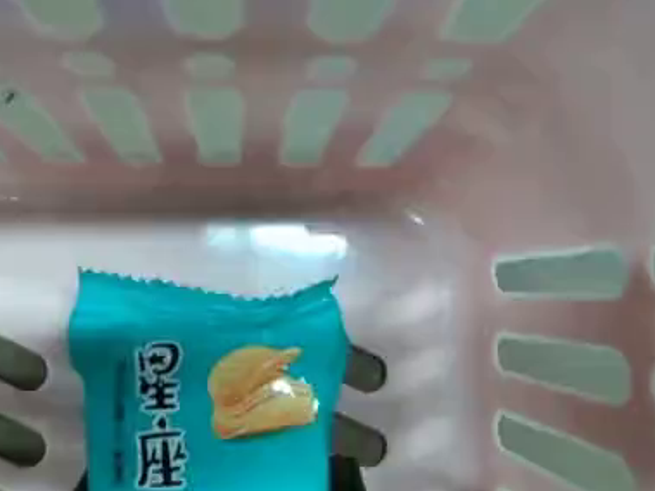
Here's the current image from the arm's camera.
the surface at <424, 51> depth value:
89 mm
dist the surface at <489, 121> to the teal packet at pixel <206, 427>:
72 mm
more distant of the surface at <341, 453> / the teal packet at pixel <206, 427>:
the surface at <341, 453>
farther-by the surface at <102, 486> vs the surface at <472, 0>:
36 mm
